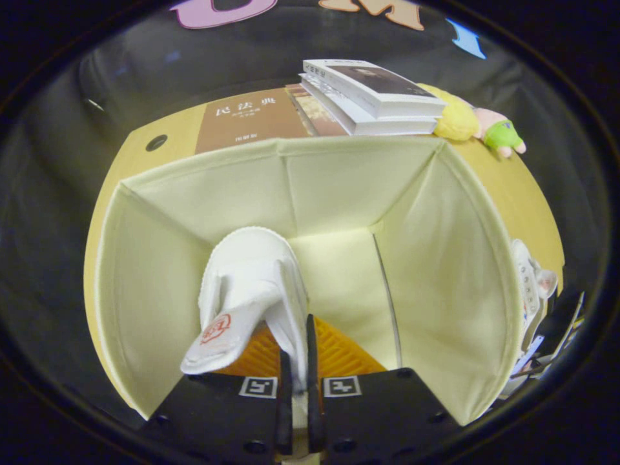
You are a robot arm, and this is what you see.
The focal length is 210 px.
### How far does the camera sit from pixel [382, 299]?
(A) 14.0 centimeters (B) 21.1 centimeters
B

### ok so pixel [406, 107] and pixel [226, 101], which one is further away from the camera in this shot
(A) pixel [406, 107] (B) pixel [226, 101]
B

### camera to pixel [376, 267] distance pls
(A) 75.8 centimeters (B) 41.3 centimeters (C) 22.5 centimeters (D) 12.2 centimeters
C

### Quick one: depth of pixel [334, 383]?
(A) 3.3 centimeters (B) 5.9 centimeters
B

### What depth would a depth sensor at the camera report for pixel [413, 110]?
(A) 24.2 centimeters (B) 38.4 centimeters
A

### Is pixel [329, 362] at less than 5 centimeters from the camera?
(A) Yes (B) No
B

